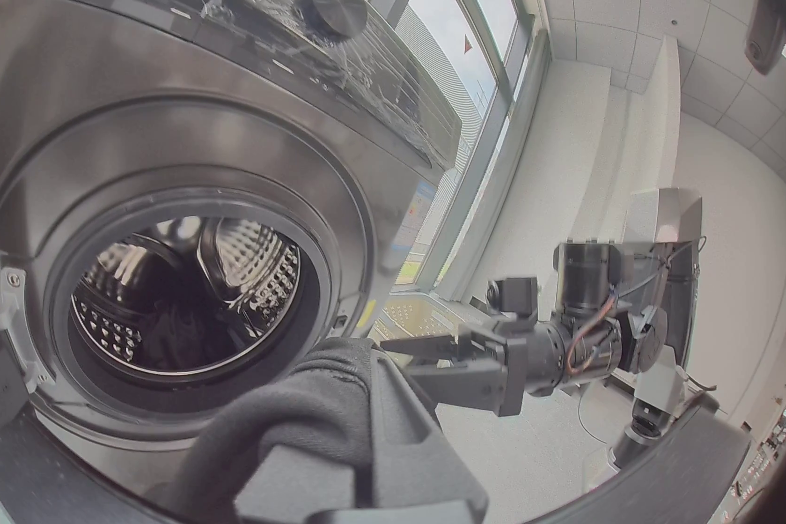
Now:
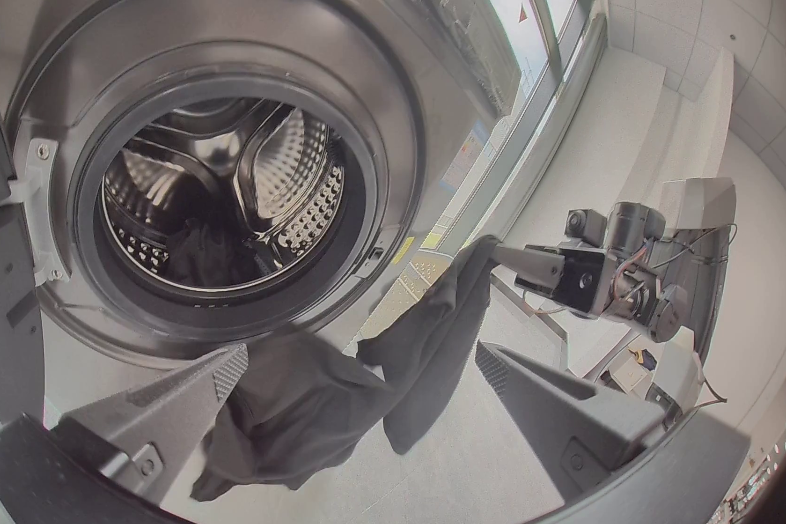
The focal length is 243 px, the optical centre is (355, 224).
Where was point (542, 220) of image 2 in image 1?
[514, 235]
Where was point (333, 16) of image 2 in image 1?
[256, 124]
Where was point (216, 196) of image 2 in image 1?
[182, 271]
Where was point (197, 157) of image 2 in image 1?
[159, 237]
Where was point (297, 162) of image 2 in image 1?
[255, 235]
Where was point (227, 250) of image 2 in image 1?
[198, 328]
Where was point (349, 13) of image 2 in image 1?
[272, 120]
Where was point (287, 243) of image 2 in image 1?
[258, 309]
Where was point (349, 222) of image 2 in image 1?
[309, 297]
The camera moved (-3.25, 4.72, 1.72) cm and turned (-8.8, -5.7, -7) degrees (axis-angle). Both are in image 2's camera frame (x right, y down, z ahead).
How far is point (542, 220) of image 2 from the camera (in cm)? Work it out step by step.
In image 1: (514, 235)
Lens distortion: too large to triangulate
Depth by eye: about 183.4 cm
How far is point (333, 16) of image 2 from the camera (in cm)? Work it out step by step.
In image 1: (256, 124)
Lens distortion: too large to triangulate
Depth by eye: about 15.0 cm
